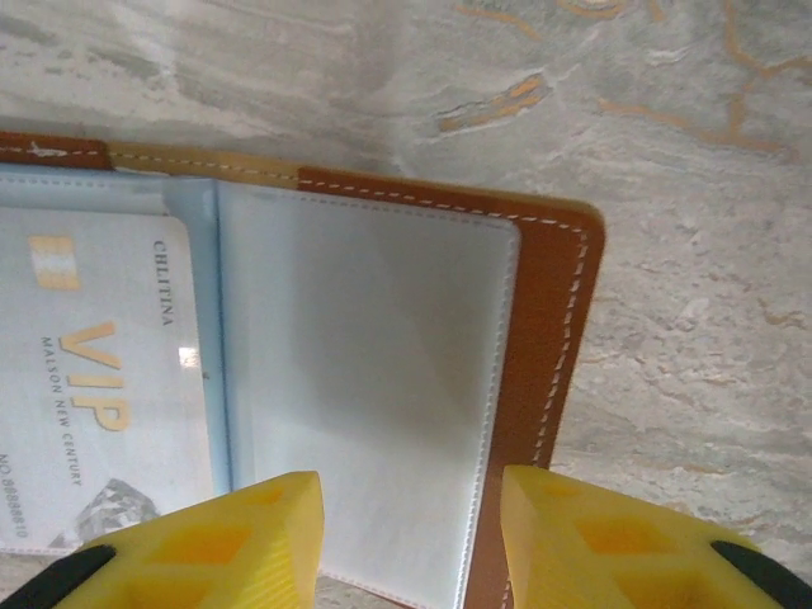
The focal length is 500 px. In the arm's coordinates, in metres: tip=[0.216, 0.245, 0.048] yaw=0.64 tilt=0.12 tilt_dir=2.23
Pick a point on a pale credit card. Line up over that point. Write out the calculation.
Pale credit card: at (102, 381)
Where the gripper would land: (412, 433)
Offset right in the image: about -0.069 m
Offset up in the image: about 0.015 m
Image right, in the arm's axes = (cos(yaw), sin(yaw)) = (cos(0.64), sin(0.64)) = (0.802, 0.597)
Image up, in the arm's axes = (-sin(yaw), cos(yaw)) = (-0.597, 0.802)
Move = offset right * image right + offset up * image up = -0.069 * (0.802, 0.597) + 0.015 * (-0.597, 0.802) = (-0.064, -0.029) m
New position = tip + move = (0.216, 0.245) + (-0.064, -0.029) = (0.152, 0.216) m
Length of the move = sqrt((-0.064)^2 + (-0.029)^2) = 0.070 m
Lined up before moving (within 0.02 m)? 0.070 >= 0.02, so no
